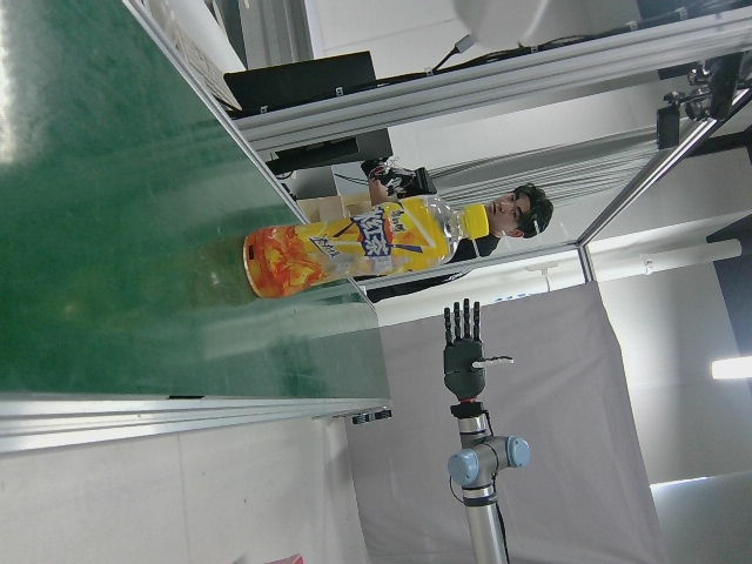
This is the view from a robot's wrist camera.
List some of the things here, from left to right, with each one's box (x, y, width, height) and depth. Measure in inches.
- yellow plastic bottle: [243, 195, 246, 102]; 18.5 in
- gray curtain: [348, 283, 319, 281]; 67.0 in

